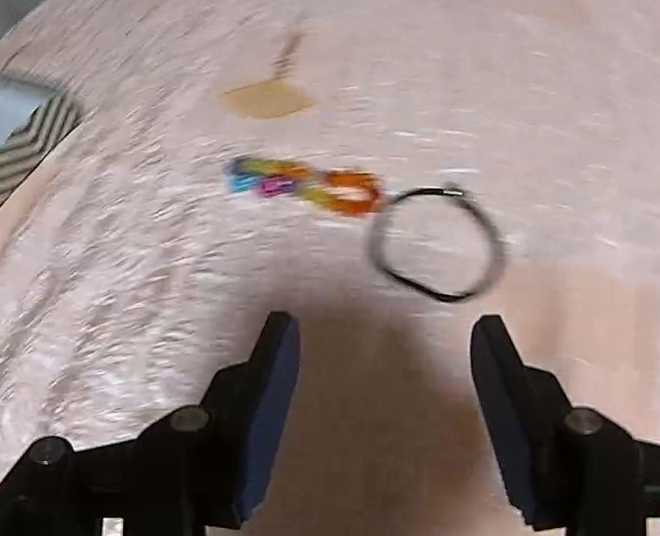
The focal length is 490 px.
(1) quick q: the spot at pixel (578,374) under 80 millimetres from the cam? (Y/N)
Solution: N
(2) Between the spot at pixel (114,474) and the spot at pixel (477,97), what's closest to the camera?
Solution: the spot at pixel (114,474)
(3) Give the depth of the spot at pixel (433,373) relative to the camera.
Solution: 201 millimetres
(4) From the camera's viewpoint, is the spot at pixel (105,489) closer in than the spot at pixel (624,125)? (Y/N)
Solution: Y
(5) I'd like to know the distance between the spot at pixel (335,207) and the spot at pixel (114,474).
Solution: 200 millimetres
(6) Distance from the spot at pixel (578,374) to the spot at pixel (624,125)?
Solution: 171 millimetres
